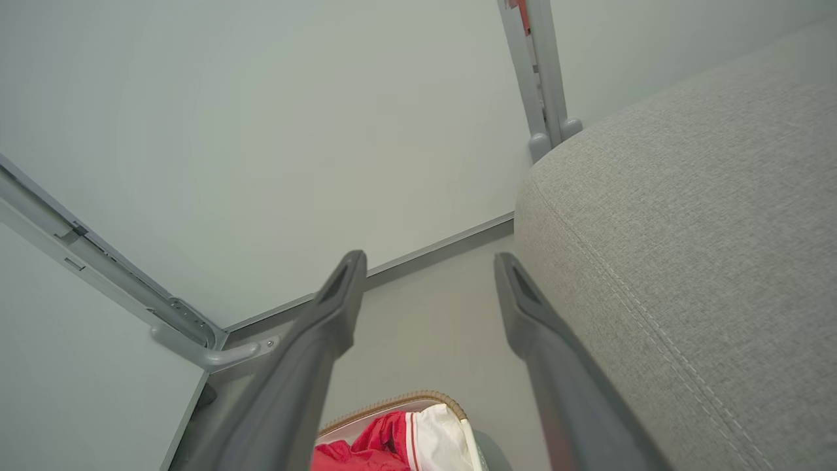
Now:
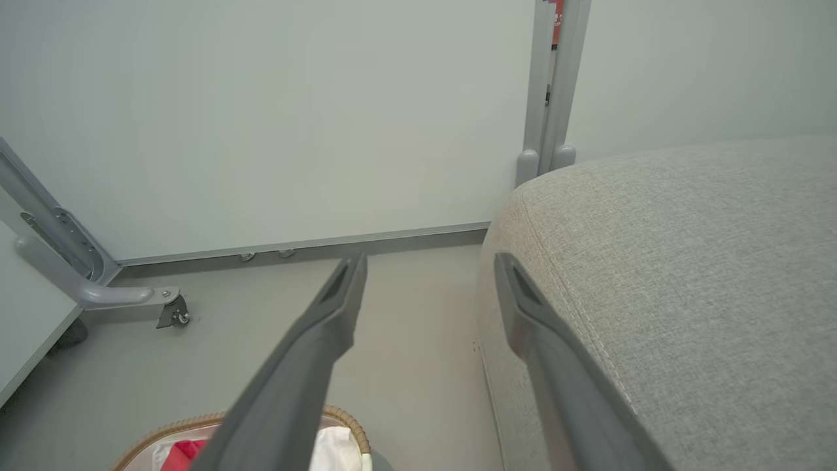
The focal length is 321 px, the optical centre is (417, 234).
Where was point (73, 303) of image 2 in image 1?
[201, 370]
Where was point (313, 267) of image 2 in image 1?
[384, 290]
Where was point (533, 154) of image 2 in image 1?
[542, 136]
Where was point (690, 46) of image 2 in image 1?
out of view
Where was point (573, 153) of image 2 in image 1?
[579, 124]
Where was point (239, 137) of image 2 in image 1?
[294, 200]
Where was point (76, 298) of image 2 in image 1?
[202, 365]
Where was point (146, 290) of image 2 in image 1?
[254, 345]
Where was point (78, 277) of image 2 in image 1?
[200, 347]
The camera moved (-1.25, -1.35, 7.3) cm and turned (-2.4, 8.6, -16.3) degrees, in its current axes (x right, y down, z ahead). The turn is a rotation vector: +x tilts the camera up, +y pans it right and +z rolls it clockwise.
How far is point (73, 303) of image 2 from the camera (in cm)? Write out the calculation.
Same point in image 1: (201, 370)
Lens distortion: too large to triangulate
Depth ~ 61.1 cm
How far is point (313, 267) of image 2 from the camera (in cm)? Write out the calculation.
Same point in image 1: (384, 290)
Lens distortion: small
With the camera's turn undone = (384, 290) rotated by (2.4, -8.6, 16.3) degrees = (322, 259)
Disparity in x = 322 - 313 = 9 px, too small to triangulate
Depth ~ 75.7 cm
